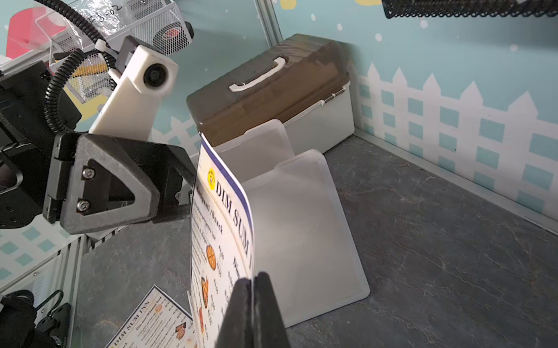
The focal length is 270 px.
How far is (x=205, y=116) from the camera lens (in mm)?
486

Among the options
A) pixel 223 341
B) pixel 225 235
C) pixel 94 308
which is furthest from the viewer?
pixel 94 308

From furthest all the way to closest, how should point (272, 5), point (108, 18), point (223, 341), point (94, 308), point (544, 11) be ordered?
point (272, 5) → point (94, 308) → point (108, 18) → point (544, 11) → point (223, 341)

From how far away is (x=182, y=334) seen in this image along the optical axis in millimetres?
454

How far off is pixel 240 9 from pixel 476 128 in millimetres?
583

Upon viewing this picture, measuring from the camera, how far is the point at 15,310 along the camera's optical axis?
16.56 inches

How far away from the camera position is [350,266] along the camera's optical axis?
1.270ft

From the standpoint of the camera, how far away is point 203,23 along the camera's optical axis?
65.0 centimetres

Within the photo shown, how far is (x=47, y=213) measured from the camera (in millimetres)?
186

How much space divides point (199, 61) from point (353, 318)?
630 millimetres

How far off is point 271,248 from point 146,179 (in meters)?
0.225

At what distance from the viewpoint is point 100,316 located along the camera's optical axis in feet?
1.721

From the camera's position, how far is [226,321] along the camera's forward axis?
0.251ft

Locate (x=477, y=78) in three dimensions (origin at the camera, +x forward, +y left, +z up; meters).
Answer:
(0.405, -0.278, 0.129)

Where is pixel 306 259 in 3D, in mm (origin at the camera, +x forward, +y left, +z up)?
(376, -33, -103)

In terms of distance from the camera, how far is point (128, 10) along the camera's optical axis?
0.502 metres

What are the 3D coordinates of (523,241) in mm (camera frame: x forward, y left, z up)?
(409, -322, -81)

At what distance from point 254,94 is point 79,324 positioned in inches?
21.61

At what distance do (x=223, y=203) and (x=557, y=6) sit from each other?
0.702 feet

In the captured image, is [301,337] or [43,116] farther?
[301,337]

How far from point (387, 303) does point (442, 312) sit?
0.062 metres

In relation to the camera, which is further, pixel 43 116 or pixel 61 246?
pixel 61 246

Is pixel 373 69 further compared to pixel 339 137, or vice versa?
pixel 339 137
